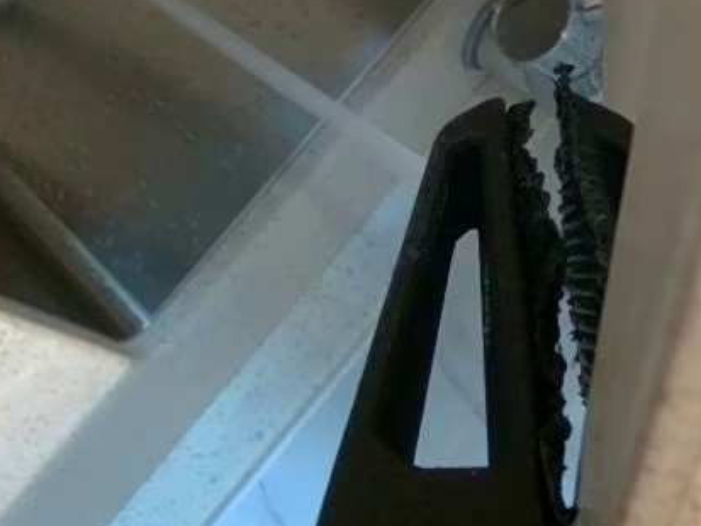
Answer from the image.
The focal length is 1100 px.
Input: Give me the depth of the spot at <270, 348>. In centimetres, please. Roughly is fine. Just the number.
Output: 62
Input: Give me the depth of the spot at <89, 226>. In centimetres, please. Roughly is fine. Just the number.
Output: 57
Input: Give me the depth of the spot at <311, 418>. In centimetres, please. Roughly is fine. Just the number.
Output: 62
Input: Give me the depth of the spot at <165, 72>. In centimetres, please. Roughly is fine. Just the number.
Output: 58
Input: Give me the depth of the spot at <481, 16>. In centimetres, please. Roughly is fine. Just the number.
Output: 56
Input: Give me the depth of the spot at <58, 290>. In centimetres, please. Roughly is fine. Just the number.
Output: 52
